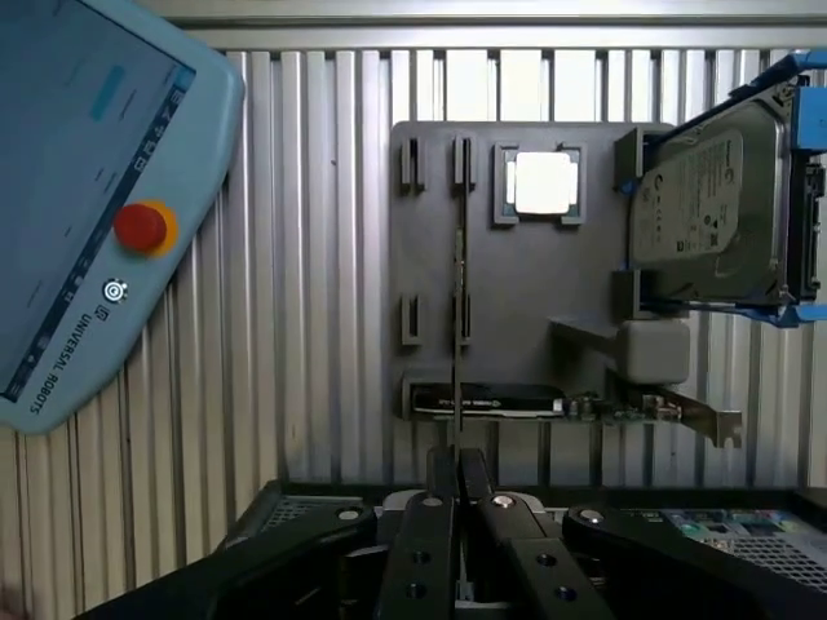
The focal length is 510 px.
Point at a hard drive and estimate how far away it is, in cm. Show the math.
Location: (725, 200)
Opposite edges: (724, 302), (729, 102)
Size in pixels = sqrt((729 - 724)^2 + (302 - 102)^2) = 200 px
Real size: about 10.2 cm
Distance = focal length * real size / size in pixels = 510 * 10.2 / 200 = 26.0 cm
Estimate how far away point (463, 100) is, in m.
0.37
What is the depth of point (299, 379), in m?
0.38
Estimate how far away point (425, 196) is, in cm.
36.9
